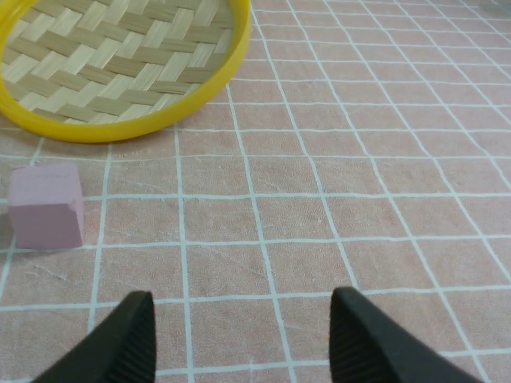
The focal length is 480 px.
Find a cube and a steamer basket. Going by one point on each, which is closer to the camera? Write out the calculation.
Cube: pixel (44, 190), depth ≈ 25.9 cm
Steamer basket: pixel (99, 68), depth ≈ 40.2 cm
Compare the depths: 25.9 < 40.2
Closer to the camera: cube
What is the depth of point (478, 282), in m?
0.278
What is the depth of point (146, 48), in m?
0.410
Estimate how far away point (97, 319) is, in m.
0.242
